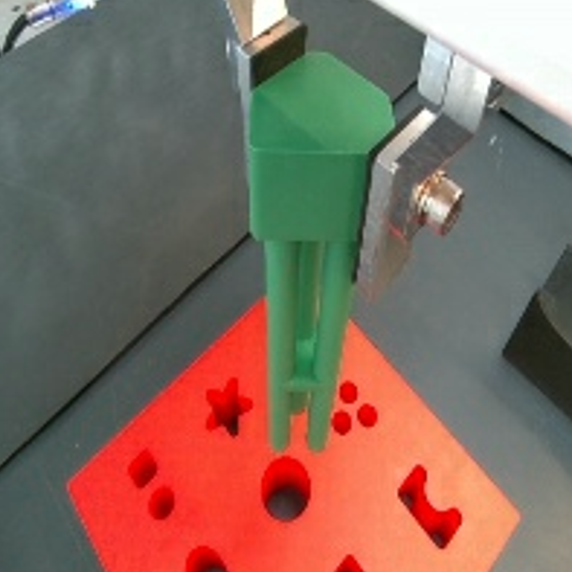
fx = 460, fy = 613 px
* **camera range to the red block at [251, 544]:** 0.301 m.
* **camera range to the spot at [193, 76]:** 0.447 m.
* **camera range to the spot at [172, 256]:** 0.443 m.
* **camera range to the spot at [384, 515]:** 0.307 m.
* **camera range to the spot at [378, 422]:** 0.339 m.
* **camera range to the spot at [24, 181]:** 0.379 m.
